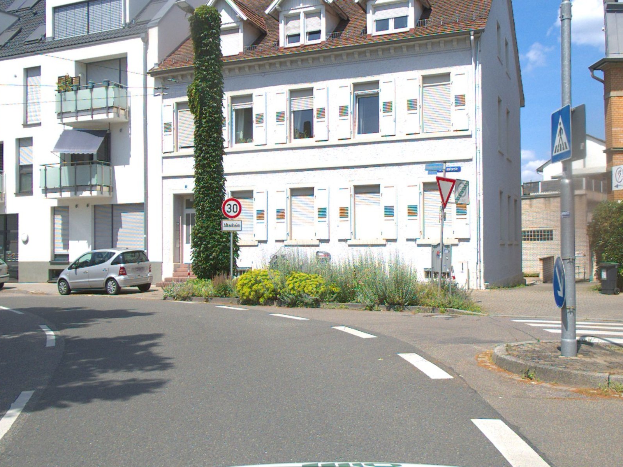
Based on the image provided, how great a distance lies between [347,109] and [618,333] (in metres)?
14.7

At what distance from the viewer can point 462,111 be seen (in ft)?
70.4

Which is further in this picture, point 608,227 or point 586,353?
point 608,227

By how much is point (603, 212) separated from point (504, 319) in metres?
9.40

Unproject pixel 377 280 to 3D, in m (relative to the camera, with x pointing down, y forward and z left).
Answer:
(1.08, 15.15, -1.60)

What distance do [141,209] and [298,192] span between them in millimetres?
7284

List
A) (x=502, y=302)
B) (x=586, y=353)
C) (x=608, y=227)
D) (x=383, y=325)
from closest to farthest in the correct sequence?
(x=586, y=353), (x=383, y=325), (x=502, y=302), (x=608, y=227)

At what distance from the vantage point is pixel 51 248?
93.7 ft

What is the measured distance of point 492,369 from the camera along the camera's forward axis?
7.29 metres

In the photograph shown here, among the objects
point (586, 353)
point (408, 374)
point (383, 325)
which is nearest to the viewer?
point (408, 374)

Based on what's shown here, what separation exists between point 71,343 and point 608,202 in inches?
668

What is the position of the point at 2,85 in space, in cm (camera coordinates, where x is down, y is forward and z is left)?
(-663, 2972, 1455)

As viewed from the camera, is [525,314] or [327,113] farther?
[327,113]

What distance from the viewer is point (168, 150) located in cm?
2600

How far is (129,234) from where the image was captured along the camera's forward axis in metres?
27.0

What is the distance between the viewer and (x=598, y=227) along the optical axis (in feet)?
66.2

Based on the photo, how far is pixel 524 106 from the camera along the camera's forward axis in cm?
3196

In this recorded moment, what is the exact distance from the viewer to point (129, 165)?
88.0 feet

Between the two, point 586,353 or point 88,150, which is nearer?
point 586,353

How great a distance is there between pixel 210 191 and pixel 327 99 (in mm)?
6500

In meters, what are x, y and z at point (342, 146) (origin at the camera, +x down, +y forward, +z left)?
(-3.04, 23.14, -1.15)

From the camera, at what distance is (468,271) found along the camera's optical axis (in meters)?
21.0

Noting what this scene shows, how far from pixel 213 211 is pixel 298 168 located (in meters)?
5.30
